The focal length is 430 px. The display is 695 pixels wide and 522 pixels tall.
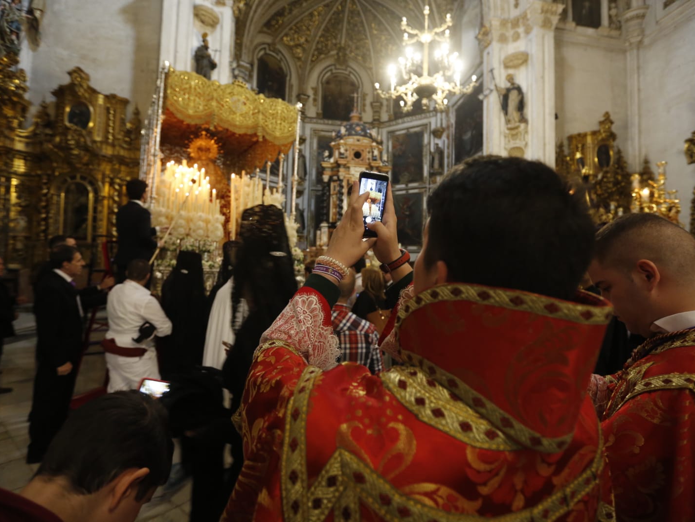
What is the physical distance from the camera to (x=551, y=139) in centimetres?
1130

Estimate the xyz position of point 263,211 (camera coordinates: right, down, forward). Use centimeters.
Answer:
(-42, -25, 215)

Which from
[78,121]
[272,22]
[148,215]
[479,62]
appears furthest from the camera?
[272,22]

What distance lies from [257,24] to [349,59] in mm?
4655

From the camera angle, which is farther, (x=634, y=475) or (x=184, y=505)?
(x=184, y=505)

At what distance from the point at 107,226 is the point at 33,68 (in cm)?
382

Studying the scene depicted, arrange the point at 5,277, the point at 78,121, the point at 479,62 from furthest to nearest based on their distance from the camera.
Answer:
1. the point at 479,62
2. the point at 78,121
3. the point at 5,277

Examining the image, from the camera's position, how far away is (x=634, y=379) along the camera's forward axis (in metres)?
1.13

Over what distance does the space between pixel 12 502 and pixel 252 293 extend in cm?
128

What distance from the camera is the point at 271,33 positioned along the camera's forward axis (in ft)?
63.9

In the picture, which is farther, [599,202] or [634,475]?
[599,202]

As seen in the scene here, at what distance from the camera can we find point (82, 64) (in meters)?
9.79

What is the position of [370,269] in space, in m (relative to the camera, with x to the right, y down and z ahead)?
(0.23, 0.09, 4.23)

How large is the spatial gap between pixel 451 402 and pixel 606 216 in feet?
38.4

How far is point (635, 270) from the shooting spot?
120cm

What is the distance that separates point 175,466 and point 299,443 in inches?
119

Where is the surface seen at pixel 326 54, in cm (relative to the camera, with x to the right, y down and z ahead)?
(-99, -1001, 2066)

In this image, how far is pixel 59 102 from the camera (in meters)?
9.27

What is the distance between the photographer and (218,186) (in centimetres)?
988

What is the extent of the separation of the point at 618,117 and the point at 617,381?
14.3 metres

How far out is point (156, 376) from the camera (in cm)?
369

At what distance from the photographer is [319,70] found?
20.8m

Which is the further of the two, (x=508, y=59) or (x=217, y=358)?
(x=508, y=59)
